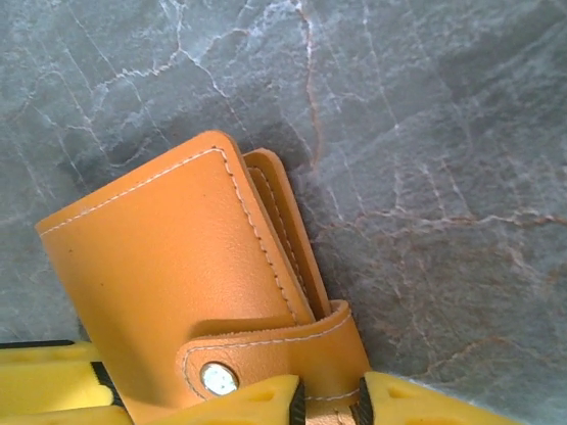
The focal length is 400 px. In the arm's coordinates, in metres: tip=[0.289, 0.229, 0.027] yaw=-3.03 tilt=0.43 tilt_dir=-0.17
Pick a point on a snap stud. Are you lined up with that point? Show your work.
Snap stud: at (217, 378)
Where the gripper would land: (332, 390)
Offset right in the picture ≈ -0.026 m
Offset up in the picture ≈ 0.003 m
Picture right, in the arm's axes = (cos(yaw), sin(yaw)) = (cos(-3.03), sin(-3.03)) = (-0.994, -0.111)
Picture up, in the arm's axes = (-sin(yaw), cos(yaw)) = (0.111, -0.994)
Move = offset right × picture right + offset up × picture up = -0.026 × (-0.994, -0.111) + 0.003 × (0.111, -0.994) = (0.026, 0.000) m
Target = tip + move = (0.289, 0.229) + (0.026, 0.000) = (0.315, 0.229) m
Length of the move = √(0.026² + 0.000²) = 0.026 m
Lined up (within 0.02 m)? 0.026 ≥ 0.02, so no
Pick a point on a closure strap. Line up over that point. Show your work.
Closure strap: at (276, 345)
Where the gripper would land: (332, 390)
Offset right in the picture ≈ -0.011 m
Offset up in the picture ≈ 0.013 m
Picture right, in the arm's axes = (cos(yaw), sin(yaw)) = (cos(-3.03), sin(-3.03)) = (-0.994, -0.111)
Picture up, in the arm's axes = (-sin(yaw), cos(yaw)) = (0.111, -0.994)
Move = offset right × picture right + offset up × picture up = -0.011 × (-0.994, -0.111) + 0.013 × (0.111, -0.994) = (0.012, -0.012) m
Target = tip + move = (0.289, 0.229) + (0.012, -0.012) = (0.301, 0.217) m
Length of the move = √(0.012² + (-0.012)²) = 0.017 m
Already lined up (within 0.02 m)? 0.017 < 0.02, so yes
